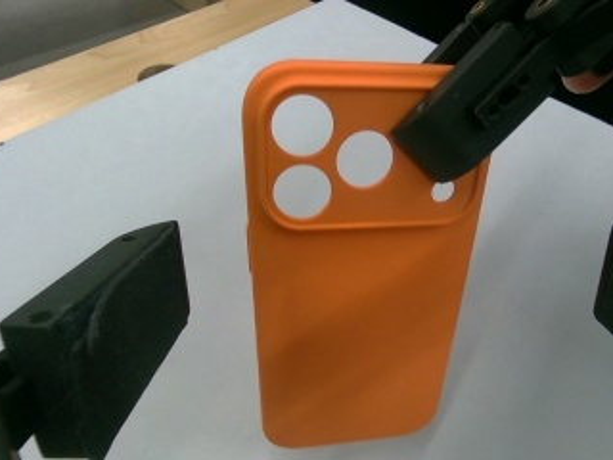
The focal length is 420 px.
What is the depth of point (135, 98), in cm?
34.6
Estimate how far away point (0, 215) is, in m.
0.26
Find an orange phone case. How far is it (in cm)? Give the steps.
Location: (359, 265)
Edge pixels: (249, 256), (471, 245)
Apparent span = √((471 - 249)² + (256 - 245)²) = 222 px
Physical span ≈ 7.2 cm
Distance from the camera = focal length × physical span / apparent span = 420 × 7.2 / 222 = 13.6 cm
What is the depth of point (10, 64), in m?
1.38
